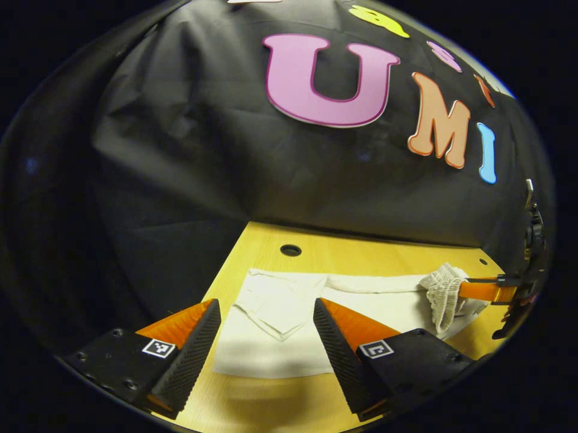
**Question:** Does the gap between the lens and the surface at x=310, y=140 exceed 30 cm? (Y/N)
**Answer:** Y

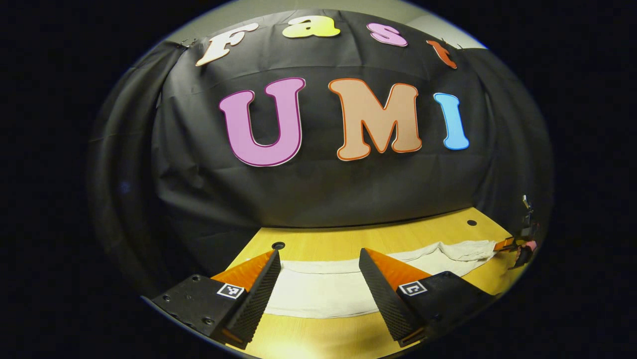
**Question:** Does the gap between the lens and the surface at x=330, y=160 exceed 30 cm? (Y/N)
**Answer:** Y

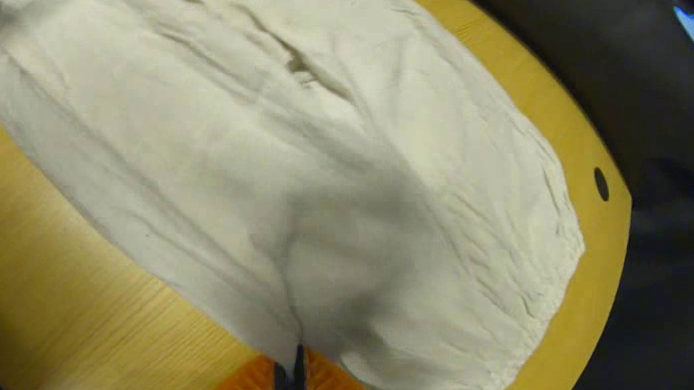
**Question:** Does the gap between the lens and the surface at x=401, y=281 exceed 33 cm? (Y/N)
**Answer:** N

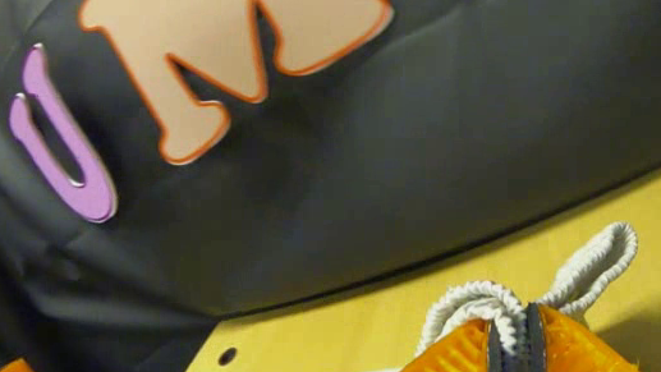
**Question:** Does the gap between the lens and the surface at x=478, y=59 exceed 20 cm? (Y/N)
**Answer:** Y

